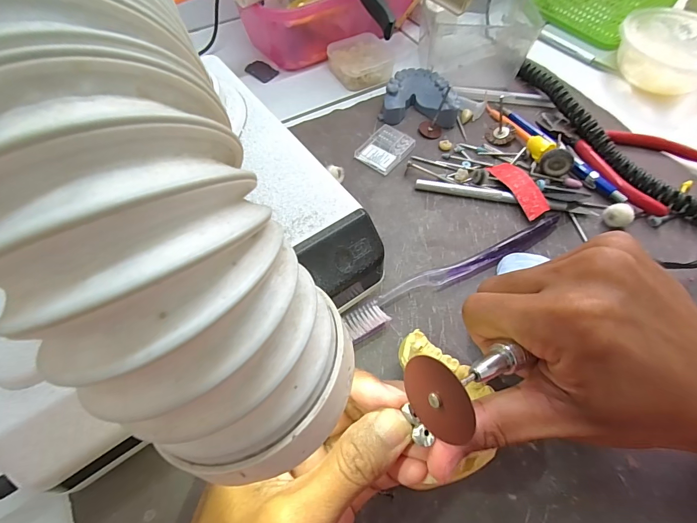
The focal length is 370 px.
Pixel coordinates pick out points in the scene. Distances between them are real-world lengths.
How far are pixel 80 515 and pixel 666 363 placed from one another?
26.9 centimetres

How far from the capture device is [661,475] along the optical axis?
0.196 meters

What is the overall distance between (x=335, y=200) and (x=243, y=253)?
130 millimetres

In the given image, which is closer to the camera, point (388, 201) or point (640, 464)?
point (640, 464)

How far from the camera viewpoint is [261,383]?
81 mm

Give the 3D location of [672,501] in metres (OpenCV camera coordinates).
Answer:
(0.169, 0.125, 0.191)

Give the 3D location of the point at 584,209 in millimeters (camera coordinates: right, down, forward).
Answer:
(183, -40, 284)

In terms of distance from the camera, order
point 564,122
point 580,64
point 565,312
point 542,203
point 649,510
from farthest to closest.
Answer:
point 580,64
point 564,122
point 542,203
point 649,510
point 565,312

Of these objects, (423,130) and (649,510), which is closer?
(649,510)

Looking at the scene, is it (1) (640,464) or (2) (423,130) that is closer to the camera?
(1) (640,464)

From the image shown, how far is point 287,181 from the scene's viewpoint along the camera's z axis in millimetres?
209

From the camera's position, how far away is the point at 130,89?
6.4 cm

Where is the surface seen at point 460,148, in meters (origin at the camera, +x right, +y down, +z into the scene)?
(0.097, -0.097, 0.316)

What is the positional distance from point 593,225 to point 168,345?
31.0 cm

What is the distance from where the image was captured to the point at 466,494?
0.626 feet

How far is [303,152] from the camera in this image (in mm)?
222

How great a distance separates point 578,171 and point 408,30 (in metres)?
0.255

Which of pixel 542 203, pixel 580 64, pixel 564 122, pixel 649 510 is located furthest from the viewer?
pixel 580 64

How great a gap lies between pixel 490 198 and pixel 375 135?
0.363 feet

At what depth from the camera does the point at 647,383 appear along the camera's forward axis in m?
0.130

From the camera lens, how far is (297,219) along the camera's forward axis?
0.195 m

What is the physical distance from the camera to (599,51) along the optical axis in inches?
15.55

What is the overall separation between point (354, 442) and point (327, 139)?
25.4 centimetres
